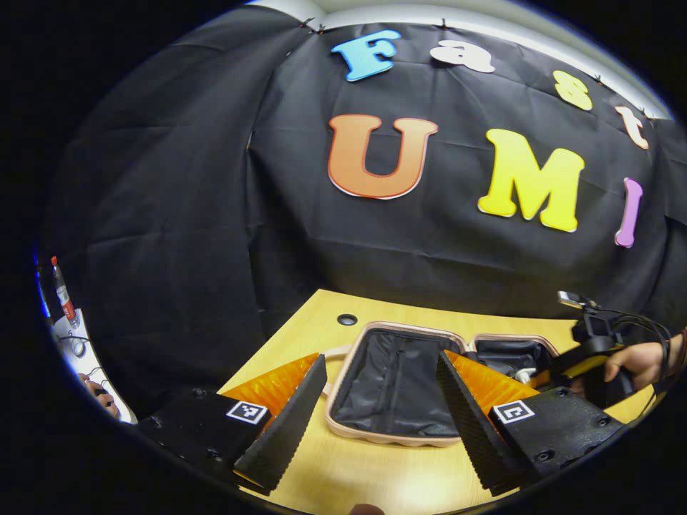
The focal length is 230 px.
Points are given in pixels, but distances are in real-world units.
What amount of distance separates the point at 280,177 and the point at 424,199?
1.363 feet

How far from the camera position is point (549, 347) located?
31.0cm

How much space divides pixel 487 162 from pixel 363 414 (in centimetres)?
67.1

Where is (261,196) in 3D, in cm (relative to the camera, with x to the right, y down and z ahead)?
(-25.8, -20.9, 64.6)

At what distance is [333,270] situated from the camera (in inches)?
26.70

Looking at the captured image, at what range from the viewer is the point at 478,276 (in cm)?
54.4

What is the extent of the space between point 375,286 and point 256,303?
0.40 meters

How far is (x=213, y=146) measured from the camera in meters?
0.50

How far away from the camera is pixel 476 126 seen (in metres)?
0.44

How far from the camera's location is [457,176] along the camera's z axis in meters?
0.50

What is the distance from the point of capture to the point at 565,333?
398 millimetres

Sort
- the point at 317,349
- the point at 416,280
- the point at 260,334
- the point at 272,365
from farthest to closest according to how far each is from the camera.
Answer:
the point at 260,334 > the point at 416,280 > the point at 317,349 > the point at 272,365

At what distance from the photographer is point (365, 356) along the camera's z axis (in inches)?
14.28

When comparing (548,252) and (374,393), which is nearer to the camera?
(374,393)

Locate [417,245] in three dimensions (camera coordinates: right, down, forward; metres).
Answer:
(0.195, -0.036, 0.577)

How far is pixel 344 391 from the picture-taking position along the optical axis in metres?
0.27

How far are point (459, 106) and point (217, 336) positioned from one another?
3.523ft

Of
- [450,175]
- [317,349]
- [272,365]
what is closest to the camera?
[272,365]

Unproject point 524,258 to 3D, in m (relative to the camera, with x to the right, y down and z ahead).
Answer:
(0.490, 0.002, 0.478)

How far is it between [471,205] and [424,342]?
1.317 feet

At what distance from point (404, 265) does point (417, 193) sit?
8.78 inches

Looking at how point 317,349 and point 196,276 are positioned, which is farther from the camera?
point 196,276

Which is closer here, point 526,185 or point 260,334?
point 526,185
